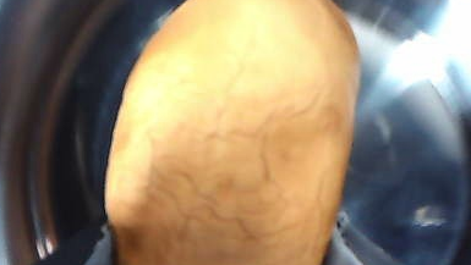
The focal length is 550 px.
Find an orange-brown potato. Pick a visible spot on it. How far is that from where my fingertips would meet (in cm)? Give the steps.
Where the fingertips would meet: at (225, 226), depth: about 13.4 cm
Orange-brown potato: at (234, 160), depth: about 10.8 cm
Ahead = object depth - fingertip depth = 10.8 - 13.4 = -2.6 cm
Right of the fingertips: about 0.2 cm
Down from the fingertips: about -1.8 cm
Distance = sqrt(ahead^2 + right^2 + down^2) = sqrt((-2.6)^2 + 0.2^2 + (-1.8)^2) = 3.2 cm
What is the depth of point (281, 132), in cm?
10.8
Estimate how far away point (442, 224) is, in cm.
19.8
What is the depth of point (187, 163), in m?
0.109
